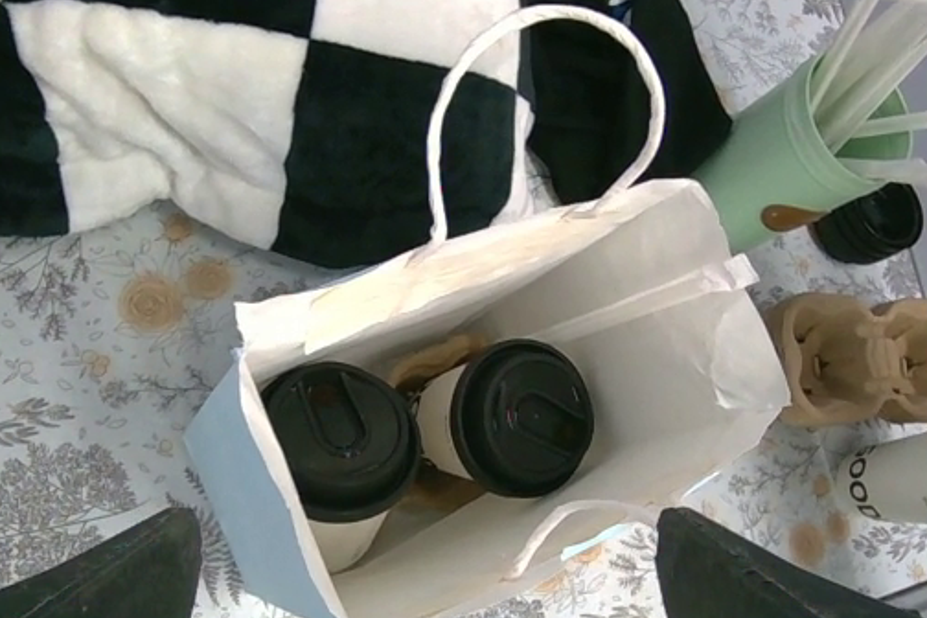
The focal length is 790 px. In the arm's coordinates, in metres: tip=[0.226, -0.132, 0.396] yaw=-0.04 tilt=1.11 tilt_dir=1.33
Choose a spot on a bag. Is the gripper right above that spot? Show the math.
Bag: pixel (609, 278)
Spot straight below the gripper: (291, 540)
Gap right in the image ≈ 0.169 m
Gap up in the image ≈ 0.138 m
Image right, in the arm's axes = (cos(yaw), sin(yaw)) = (cos(-0.04), sin(-0.04)) = (0.999, -0.040)
Image up, in the arm's axes = (-sin(yaw), cos(yaw)) = (0.040, 0.999)
Move = gap right × image right + gap up × image up = 0.169 × (0.999, -0.040) + 0.138 × (0.040, 0.999) = (0.174, 0.131) m
New position = tip + move = (0.226, -0.132) + (0.174, 0.131) = (0.400, -0.001) m
Distance to move = √(0.174² + 0.131²) = 0.218 m
Lined up (within 0.02 m)? 0.218 ≥ 0.02, so no
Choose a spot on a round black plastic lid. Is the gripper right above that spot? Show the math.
Round black plastic lid: pixel (523, 423)
Spot straight below the gripper: (291, 540)
Gap right in the image ≈ 0.147 m
Gap up in the image ≈ 0.070 m
Image right, in the arm's axes = (cos(yaw), sin(yaw)) = (cos(-0.04), sin(-0.04)) = (0.999, -0.040)
Image up, in the arm's axes = (-sin(yaw), cos(yaw)) = (0.040, 0.999)
Move = gap right × image right + gap up × image up = 0.147 × (0.999, -0.040) + 0.070 × (0.040, 0.999) = (0.150, 0.064) m
New position = tip + move = (0.226, -0.132) + (0.150, 0.064) = (0.376, -0.068) m
Distance to move = √(0.150² + 0.064²) = 0.163 m
Lined up (within 0.02 m)? 0.163 ≥ 0.02, so no
